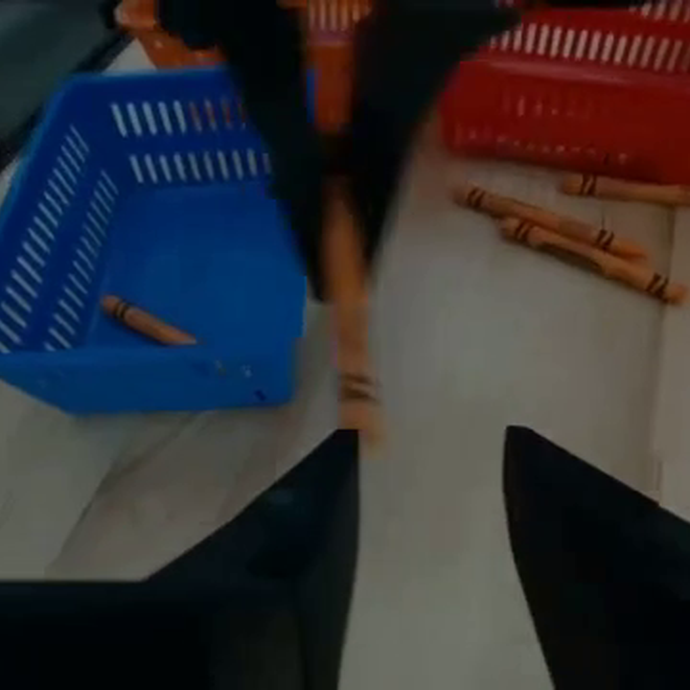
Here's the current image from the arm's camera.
Tell me how much farther the gripper must advance to line up with the red basket located at (x=618, y=87).
Roughly 18.0 centimeters.
lateral offset of the red basket located at (x=618, y=87) from the gripper fingers?
Maybe 8.9 centimeters right.
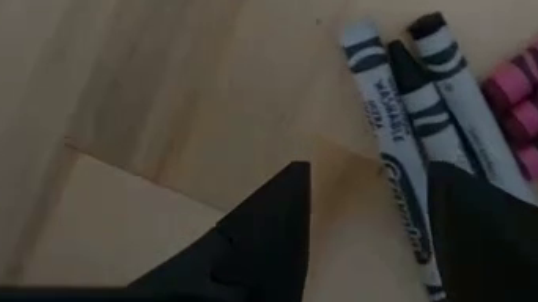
Tell me how much farther the gripper must advance to line up with the grey crayon located at (x=405, y=176).
Roughly 0.8 centimeters.
lateral offset of the grey crayon located at (x=405, y=176) from the gripper fingers?
Maybe 0.6 centimeters right.
